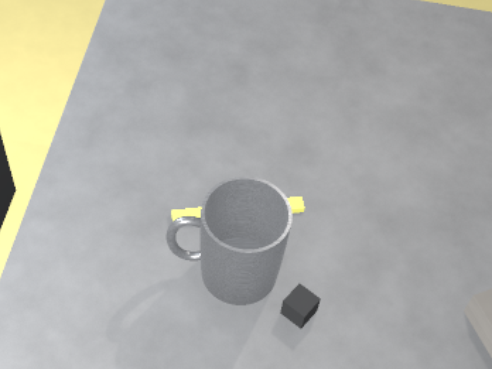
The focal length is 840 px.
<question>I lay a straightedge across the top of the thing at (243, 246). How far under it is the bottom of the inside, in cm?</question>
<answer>10.8</answer>
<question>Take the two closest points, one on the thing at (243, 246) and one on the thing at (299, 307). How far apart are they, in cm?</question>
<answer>2.2</answer>
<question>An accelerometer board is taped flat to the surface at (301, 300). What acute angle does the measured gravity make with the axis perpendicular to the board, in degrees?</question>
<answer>0</answer>
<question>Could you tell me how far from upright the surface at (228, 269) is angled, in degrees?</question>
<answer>1</answer>
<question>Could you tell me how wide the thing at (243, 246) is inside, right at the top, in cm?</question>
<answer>8.4</answer>
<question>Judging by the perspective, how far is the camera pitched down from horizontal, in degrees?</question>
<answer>54</answer>
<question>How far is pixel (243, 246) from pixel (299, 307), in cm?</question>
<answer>10.2</answer>
